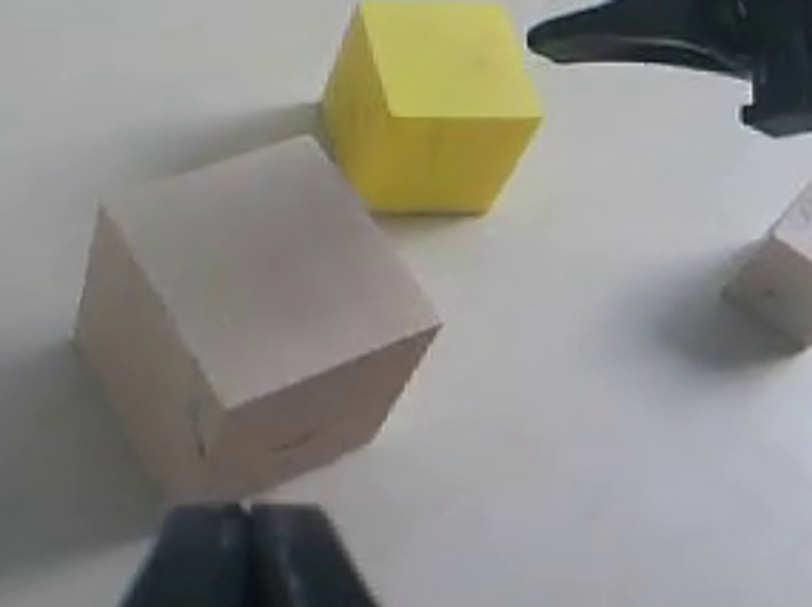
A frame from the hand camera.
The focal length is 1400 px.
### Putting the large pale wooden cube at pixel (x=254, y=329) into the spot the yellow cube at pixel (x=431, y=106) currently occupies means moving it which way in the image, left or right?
right

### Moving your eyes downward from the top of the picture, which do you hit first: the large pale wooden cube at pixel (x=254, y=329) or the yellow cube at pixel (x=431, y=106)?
the yellow cube

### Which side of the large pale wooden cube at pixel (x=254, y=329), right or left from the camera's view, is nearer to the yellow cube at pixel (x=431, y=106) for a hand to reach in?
right

